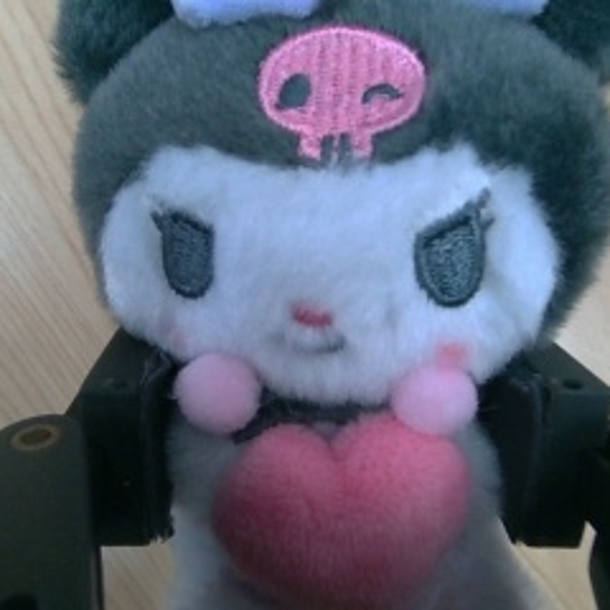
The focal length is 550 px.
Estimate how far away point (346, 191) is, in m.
0.066
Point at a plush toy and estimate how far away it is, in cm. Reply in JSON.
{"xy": [428, 273], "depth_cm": 6.8}
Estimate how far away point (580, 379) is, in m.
0.074
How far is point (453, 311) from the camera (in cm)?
7.0
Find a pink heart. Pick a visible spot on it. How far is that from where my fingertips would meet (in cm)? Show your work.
Where the fingertips would meet: pixel (312, 336), depth ≈ 11.2 cm
Pink heart: pixel (339, 512), depth ≈ 6.7 cm
Forward = object depth - fingertip depth = 6.7 - 11.2 = -4.5 cm
Right of the fingertips ≈ 0.0 cm
Down from the fingertips ≈ 1.9 cm
Straight-line distance = √(forward² + right² + down²) = √((-4.5)² + 0.0² + 1.9²) = 4.9 cm
